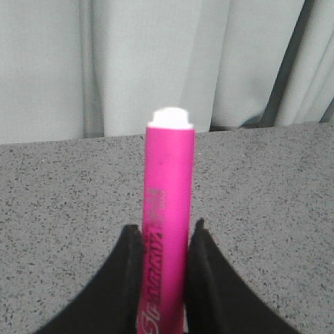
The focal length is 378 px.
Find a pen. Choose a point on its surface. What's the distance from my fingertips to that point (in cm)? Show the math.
Where the fingertips would meet: at (166, 255), depth ≈ 11.6 cm
Pen: at (167, 210), depth ≈ 9.8 cm
Forward = object depth - fingertip depth = 9.8 - 11.6 = -1.8 cm
Right of the fingertips ≈ 0.0 cm
Down from the fingertips ≈ -1.7 cm
Total distance = √(forward² + right² + down²) = √((-1.8)² + 0.0² + (-1.7)²) = 2.5 cm
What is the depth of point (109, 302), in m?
0.073
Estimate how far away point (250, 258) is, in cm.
31.6
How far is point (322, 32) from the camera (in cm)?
39.6
